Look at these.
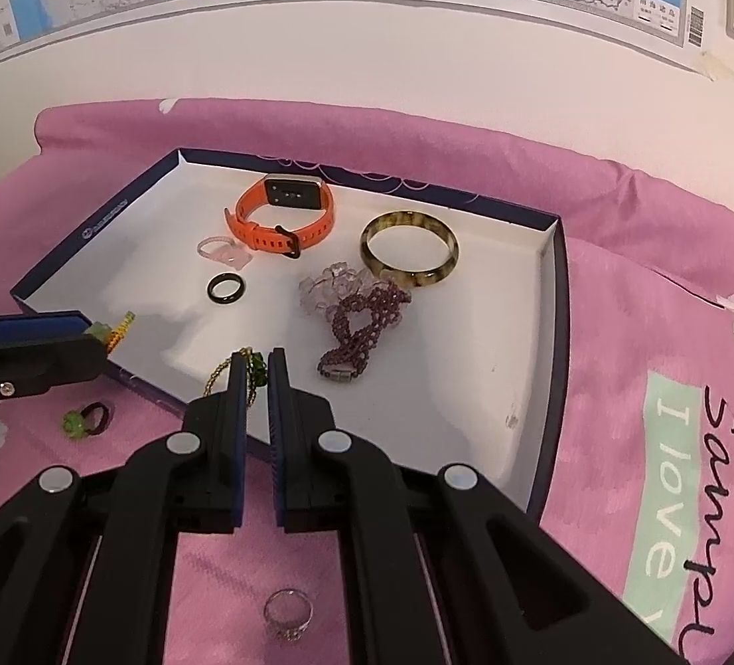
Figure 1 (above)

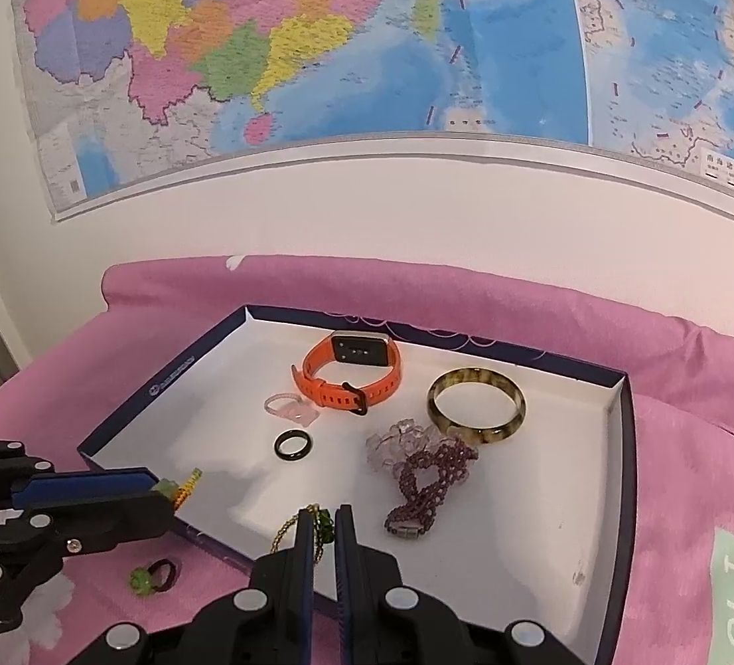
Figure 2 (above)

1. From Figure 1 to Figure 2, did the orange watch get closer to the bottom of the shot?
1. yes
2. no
1
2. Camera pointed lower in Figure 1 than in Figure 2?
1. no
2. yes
2
